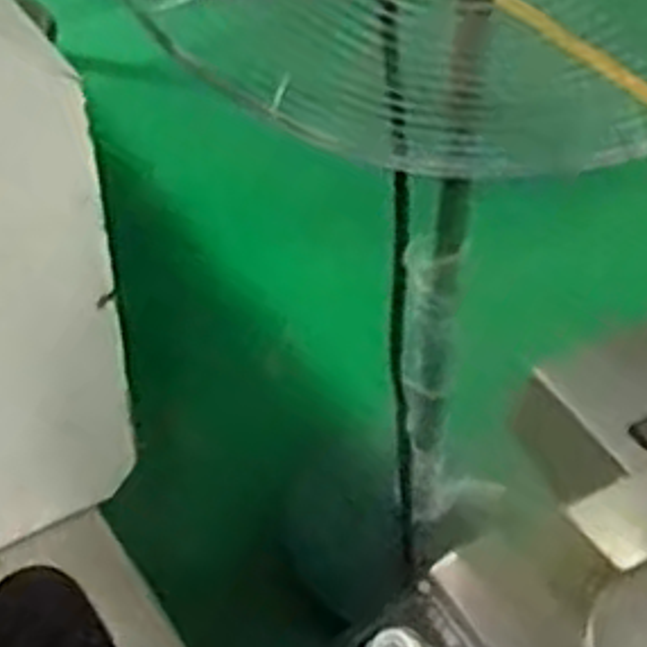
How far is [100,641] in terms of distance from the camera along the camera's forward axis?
0.860 m

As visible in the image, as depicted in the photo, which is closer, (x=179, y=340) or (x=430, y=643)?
(x=430, y=643)

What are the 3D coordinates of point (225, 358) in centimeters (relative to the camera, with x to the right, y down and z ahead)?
(-13.4, 4.8, 174.8)

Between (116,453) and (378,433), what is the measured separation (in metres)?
0.765

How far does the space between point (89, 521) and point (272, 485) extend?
0.713 metres

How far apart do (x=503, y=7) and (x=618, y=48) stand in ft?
0.400

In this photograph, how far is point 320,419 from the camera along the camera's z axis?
5.865 ft

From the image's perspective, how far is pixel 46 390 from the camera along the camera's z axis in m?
0.990

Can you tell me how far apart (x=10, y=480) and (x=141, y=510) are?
0.748 metres

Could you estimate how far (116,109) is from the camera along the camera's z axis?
239.6cm

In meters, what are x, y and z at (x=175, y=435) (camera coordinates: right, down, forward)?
(-0.203, 0.153, 1.758)

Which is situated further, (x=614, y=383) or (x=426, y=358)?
(x=426, y=358)

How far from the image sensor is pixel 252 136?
2.365m

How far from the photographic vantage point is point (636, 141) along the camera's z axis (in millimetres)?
1344

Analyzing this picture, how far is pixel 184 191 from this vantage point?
243.7cm

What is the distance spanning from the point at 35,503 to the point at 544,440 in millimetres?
422

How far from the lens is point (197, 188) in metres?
2.443

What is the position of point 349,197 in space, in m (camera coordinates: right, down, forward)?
(0.047, -0.230, 2.397)

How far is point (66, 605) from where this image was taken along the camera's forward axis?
2.887 feet

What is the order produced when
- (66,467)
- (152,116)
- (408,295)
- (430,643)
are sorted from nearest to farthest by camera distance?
(430,643) → (66,467) → (408,295) → (152,116)

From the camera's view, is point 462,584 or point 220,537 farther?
point 220,537

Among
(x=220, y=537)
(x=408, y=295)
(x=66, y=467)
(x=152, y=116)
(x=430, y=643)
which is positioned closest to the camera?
(x=430, y=643)

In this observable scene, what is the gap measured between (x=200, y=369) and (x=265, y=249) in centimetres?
74.1
